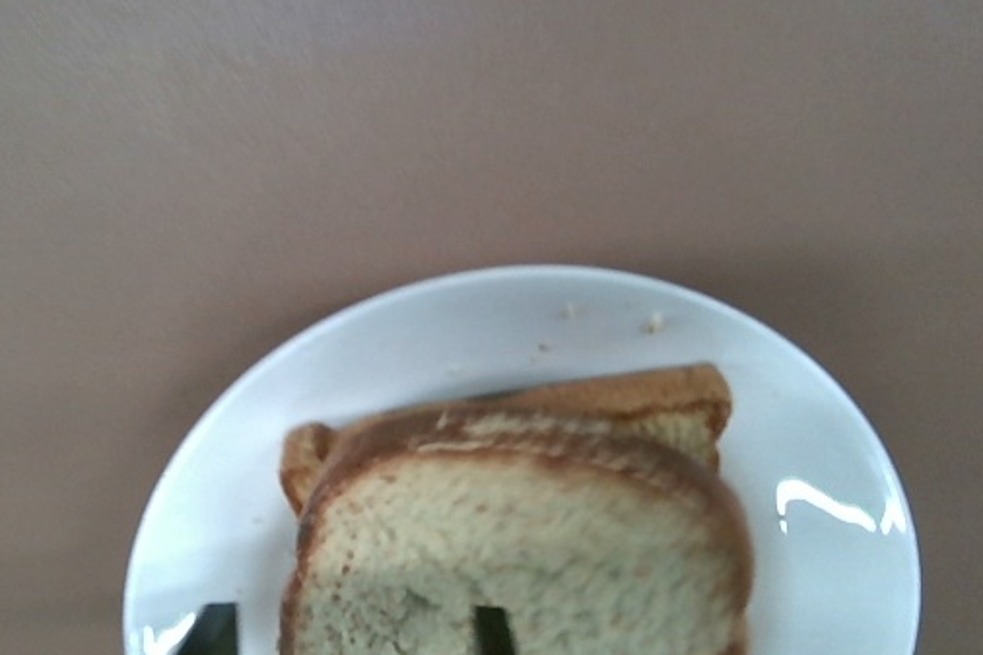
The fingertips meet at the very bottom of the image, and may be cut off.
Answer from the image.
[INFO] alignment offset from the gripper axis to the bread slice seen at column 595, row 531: right: 5.5 centimeters, up: 2.1 centimeters
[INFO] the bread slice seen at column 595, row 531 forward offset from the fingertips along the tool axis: 1.6 centimeters
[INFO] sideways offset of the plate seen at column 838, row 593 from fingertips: right: 13.9 centimeters
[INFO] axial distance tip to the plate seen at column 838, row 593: 5.5 centimeters
